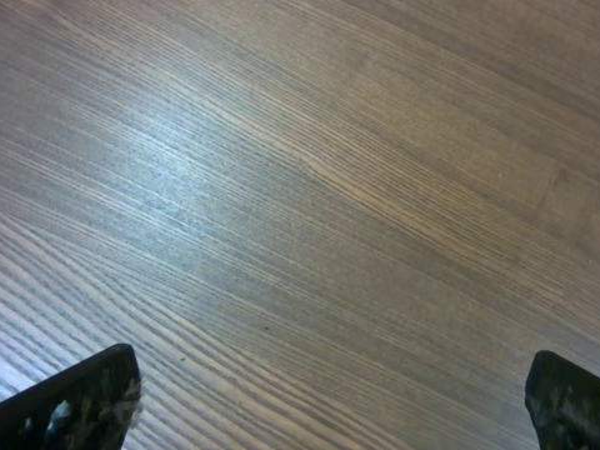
how far apart the spot at (398, 401) and the spot at (416, 371)
Use centimetres.
Answer: 2.2
Work out how far the spot at (365, 46) is from the spot at (59, 226). Use centimetres.
Answer: 24.4
How far does the camera sit from the spot at (24, 126) (centimetres)?
Answer: 28.6
I need to know which is nearer the camera, the spot at (365, 46) or the spot at (398, 401).
Answer: spot at (398, 401)
Guess how far the spot at (210, 285) is from the lens. Use centimetres.
Answer: 26.7
From where this photo was taken, how far away is the spot at (534, 334) (centimetres)?
Answer: 26.0
